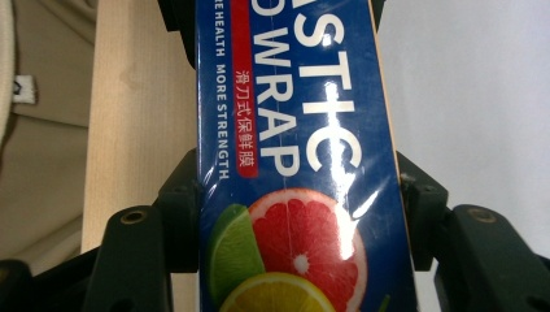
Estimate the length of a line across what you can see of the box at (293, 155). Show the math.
Actual size ≈ 4.4 cm
Opposite edges: (199, 157), (394, 154)
Size in the image = √((394 - 199)² + (157 - 154)²) = 195 px
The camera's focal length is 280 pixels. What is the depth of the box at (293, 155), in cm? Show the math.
Distance from the camera = focal length · actual size / size in the image = 280 · 4.4 / 195 = 6.3 cm
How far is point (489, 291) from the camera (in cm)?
4.5
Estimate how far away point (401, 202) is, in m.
0.06
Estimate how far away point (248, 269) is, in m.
0.06
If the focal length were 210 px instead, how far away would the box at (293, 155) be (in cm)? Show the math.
Distance from the camera = focal length · actual size / size in the image = 210 · 4.4 / 195 = 4.7 cm
